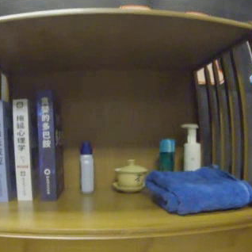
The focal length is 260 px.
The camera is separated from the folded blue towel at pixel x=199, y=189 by 0.428 m.
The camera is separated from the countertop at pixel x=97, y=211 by 0.441 m.
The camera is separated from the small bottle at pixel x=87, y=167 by 0.604 m.
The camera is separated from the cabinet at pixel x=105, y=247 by 0.323 m.
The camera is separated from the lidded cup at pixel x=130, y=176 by 0.605 m.
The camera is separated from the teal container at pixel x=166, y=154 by 0.639 m.
